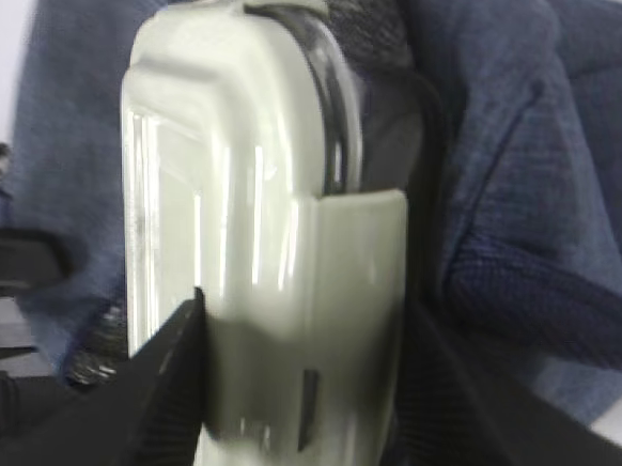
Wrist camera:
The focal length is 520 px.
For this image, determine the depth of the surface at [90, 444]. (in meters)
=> Looks like 0.067 m.
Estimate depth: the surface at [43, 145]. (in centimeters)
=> About 19.8 cm from the camera.
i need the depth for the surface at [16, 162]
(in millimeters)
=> Looks like 202 mm.
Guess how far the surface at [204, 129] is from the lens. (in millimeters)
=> Somewhere near 98 mm.
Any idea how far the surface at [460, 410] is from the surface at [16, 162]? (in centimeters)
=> I get 19.2 cm.
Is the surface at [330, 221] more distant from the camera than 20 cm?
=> no
